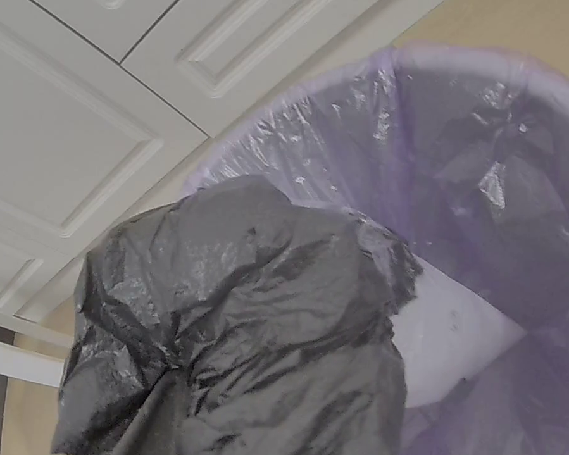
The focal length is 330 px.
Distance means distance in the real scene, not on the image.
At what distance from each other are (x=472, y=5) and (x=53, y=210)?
0.763 meters

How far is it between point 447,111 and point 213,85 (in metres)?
0.366

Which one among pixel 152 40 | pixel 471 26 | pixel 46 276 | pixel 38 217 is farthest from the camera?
pixel 46 276

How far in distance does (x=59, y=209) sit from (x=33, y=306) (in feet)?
1.355

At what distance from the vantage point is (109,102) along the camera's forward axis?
1.261 ft

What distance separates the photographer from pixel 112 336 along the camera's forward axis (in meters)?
0.075

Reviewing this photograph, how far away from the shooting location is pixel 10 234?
49.0cm

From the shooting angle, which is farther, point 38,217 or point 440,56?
point 38,217

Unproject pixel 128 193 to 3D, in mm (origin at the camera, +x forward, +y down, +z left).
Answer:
(519, -58, 265)

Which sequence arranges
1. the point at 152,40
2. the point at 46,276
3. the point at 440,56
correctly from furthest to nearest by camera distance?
the point at 46,276
the point at 152,40
the point at 440,56

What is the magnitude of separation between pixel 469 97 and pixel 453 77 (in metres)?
0.010

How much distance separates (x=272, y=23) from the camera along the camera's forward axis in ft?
1.261

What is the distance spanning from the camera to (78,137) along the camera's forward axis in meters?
0.404

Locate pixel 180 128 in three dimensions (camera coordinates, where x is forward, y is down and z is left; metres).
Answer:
(0.458, -0.149, 0.151)

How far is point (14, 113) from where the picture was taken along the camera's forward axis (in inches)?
13.16

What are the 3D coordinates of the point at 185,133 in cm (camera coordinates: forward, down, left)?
(46.7, -14.3, 14.5)

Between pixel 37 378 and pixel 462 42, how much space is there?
0.642m

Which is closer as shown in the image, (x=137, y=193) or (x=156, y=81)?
(x=156, y=81)

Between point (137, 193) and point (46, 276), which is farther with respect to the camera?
point (46, 276)

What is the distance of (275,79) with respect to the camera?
0.450m

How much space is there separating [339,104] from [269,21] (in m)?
0.305

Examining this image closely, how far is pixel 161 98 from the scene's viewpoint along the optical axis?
1.354ft

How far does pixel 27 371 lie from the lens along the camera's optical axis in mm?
231
